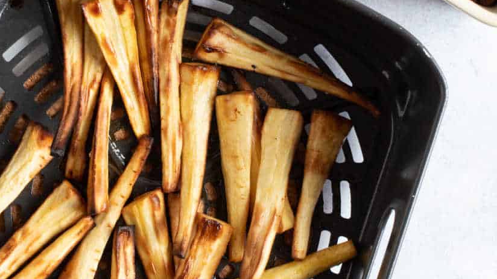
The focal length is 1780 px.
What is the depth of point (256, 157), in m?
0.867
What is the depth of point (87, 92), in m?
0.866
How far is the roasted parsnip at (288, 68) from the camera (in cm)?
86.5
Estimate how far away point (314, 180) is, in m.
0.864
